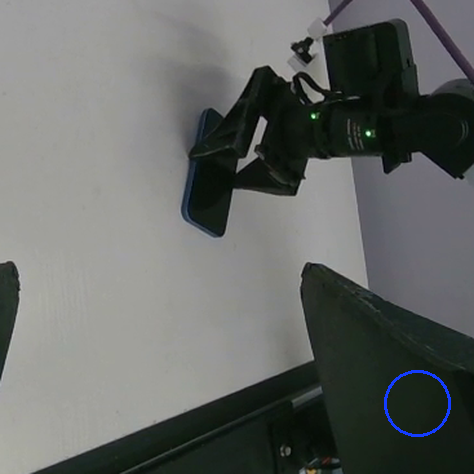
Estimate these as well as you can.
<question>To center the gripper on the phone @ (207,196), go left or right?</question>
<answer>right</answer>
